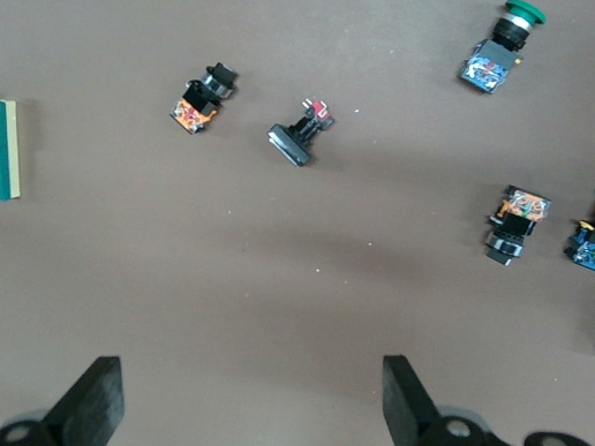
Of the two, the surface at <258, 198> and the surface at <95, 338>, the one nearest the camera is the surface at <258, 198>.
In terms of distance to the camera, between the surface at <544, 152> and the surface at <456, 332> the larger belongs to the surface at <456, 332>.
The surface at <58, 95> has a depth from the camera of 19.9 inches.
